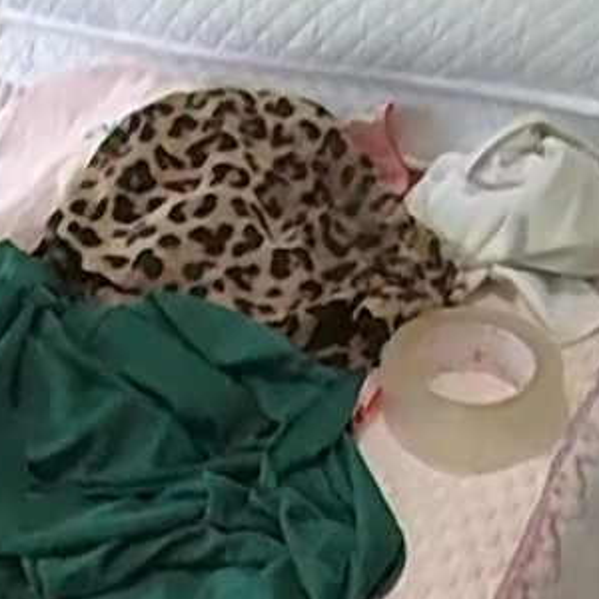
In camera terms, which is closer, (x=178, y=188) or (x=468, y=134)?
(x=178, y=188)

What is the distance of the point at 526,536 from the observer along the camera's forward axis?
0.62 m

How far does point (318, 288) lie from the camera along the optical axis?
2.451 feet

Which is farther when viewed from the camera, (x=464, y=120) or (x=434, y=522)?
(x=464, y=120)

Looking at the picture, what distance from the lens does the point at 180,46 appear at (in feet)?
3.02

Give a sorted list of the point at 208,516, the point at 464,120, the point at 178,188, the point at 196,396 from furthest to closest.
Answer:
the point at 464,120 > the point at 178,188 > the point at 196,396 > the point at 208,516

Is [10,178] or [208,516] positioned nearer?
[208,516]

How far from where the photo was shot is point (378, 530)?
590 millimetres

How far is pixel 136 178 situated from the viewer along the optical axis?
0.78 meters

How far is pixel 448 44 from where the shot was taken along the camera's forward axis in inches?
32.90

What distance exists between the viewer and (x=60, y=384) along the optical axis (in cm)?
65.4

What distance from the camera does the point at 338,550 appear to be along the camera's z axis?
0.57 metres

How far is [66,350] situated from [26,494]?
0.10 m

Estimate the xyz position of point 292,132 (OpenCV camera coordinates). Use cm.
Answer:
(-0.5, -12.3, 84.0)

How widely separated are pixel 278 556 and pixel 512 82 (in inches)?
16.13

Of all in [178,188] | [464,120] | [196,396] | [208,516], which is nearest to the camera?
[208,516]

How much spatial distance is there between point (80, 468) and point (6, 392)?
0.06 meters

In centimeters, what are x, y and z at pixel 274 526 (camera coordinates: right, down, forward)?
(-1.3, 11.9, 59.2)

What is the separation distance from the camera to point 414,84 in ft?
2.81

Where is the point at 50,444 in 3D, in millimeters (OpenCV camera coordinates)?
(-137, 80, 625)

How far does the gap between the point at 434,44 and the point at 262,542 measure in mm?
423

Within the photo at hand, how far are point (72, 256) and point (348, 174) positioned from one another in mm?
224

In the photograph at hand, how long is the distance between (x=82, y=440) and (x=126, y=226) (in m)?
0.18
